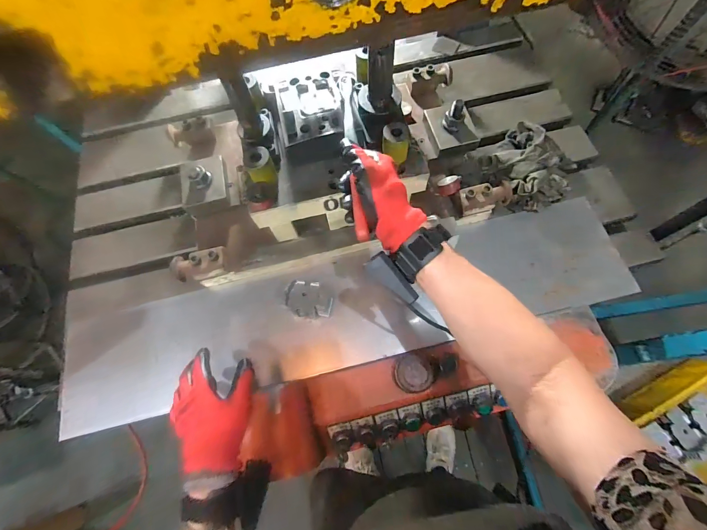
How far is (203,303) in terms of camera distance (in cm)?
57.9

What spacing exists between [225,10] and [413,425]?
568mm

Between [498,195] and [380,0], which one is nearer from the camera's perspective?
[380,0]

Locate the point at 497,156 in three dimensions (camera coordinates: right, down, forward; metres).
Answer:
(0.283, -0.214, 0.639)

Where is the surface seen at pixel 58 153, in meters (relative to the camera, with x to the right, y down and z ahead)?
(-1.447, -0.544, 1.590)

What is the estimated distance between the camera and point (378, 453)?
45.44 inches

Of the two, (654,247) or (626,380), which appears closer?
(654,247)

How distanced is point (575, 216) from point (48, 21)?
0.719m

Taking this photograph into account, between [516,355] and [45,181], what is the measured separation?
215.4 cm

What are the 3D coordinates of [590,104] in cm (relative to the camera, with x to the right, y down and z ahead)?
(129.4, -87.5, 177.0)

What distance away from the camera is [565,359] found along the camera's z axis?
30.0 cm

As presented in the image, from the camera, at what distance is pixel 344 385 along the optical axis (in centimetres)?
53.9

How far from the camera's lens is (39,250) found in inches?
63.86

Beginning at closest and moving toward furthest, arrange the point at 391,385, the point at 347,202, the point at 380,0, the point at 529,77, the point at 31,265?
1. the point at 380,0
2. the point at 347,202
3. the point at 391,385
4. the point at 529,77
5. the point at 31,265

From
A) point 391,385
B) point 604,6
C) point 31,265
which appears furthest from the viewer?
point 31,265

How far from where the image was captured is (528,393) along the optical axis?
30.0cm

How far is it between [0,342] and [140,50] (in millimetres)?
1820

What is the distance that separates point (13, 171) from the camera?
1497 millimetres

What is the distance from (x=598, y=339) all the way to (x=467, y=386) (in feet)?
0.695

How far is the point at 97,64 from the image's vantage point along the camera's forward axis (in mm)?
157

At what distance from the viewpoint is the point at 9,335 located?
1350 mm

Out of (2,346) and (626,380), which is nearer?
(626,380)

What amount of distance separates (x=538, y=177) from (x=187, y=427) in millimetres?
669
